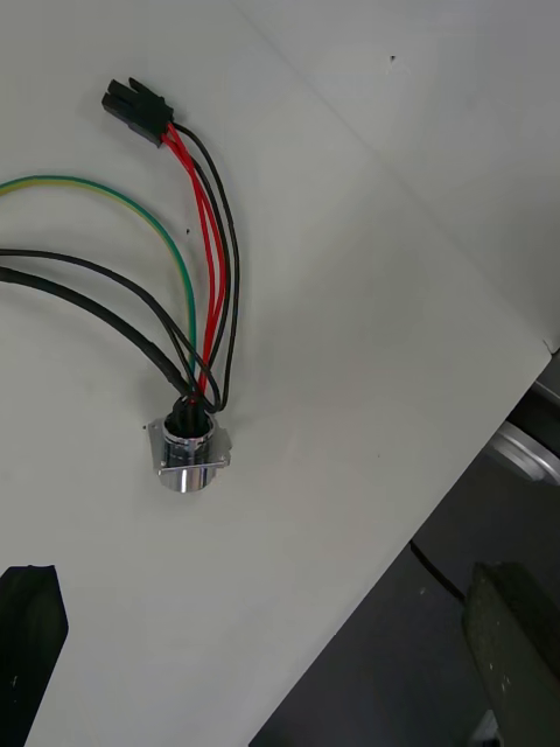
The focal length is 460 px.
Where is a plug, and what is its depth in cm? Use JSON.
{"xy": [138, 110], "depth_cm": 16.9}
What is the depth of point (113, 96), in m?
0.168
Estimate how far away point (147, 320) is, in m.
0.192
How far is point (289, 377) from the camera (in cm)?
21.5
